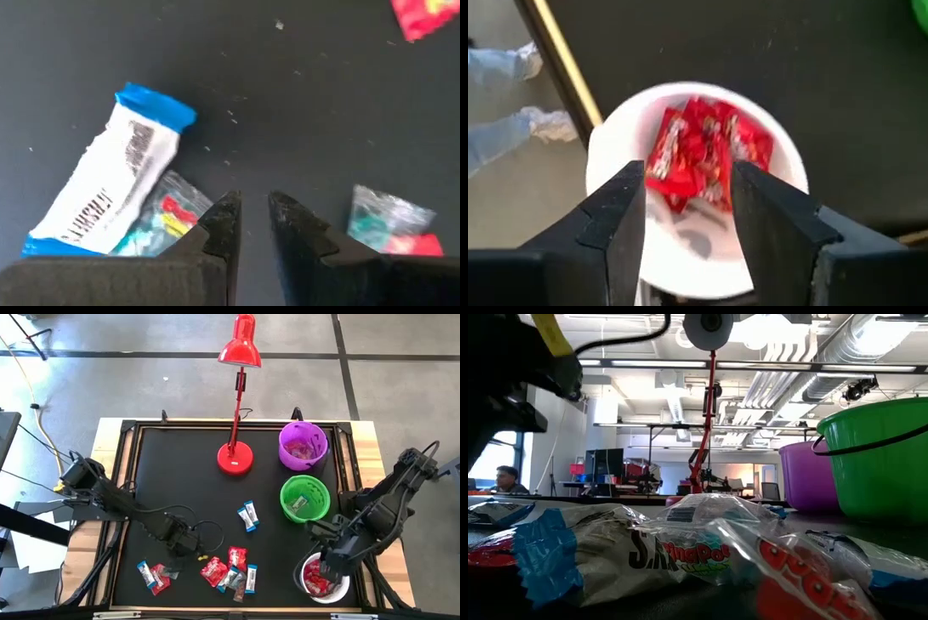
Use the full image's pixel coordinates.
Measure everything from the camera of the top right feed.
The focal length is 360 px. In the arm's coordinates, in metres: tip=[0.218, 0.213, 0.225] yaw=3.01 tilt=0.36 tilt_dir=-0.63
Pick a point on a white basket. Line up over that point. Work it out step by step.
White basket: at (620, 153)
Going straight down, the gripper lands at: (738, 109)
Gap right in the picture ≈ -0.093 m
Gap up in the picture ≈ -0.046 m
Picture right, in the arm's axes = (cos(yaw), sin(yaw)) = (cos(3.01), sin(3.01)) = (-0.991, 0.131)
Picture up, in the arm's axes = (-sin(yaw), cos(yaw)) = (-0.131, -0.991)
Move = gap right * picture right + gap up * picture up = -0.093 * (-0.991, 0.131) + (-0.046) * (-0.131, -0.991) = (0.098, 0.033) m
Goal = tip + move = (0.218, 0.213) + (0.098, 0.033) = (0.316, 0.246) m
Length of the move = sqrt(0.098^2 + 0.033^2) = 0.103 m
Lined up before moving (within 0.02 m)? 0.103 >= 0.02, so no
